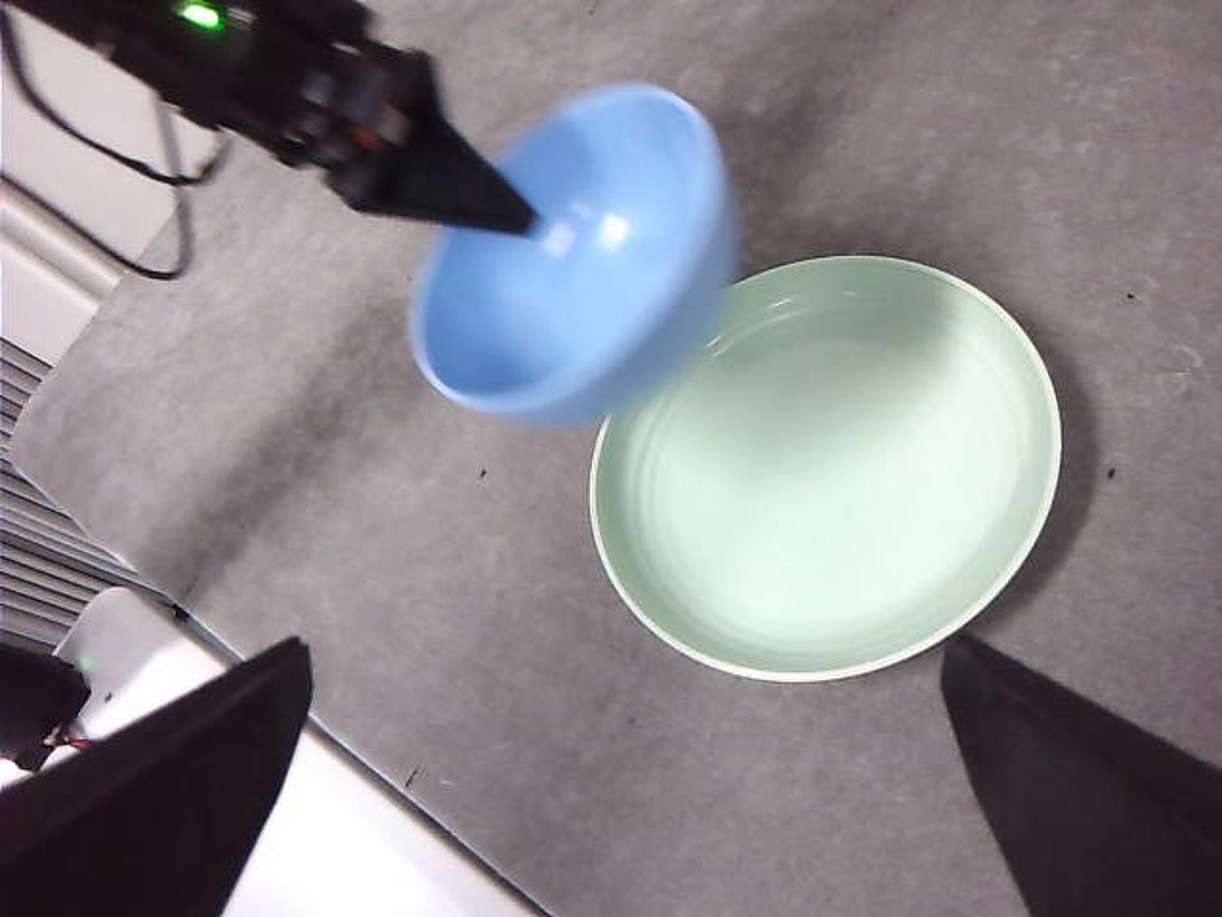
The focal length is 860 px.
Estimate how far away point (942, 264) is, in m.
0.408
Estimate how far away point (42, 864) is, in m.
0.074
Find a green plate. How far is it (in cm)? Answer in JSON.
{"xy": [837, 486], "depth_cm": 37.5}
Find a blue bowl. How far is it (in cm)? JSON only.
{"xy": [548, 325], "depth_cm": 40.2}
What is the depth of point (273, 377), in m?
0.592
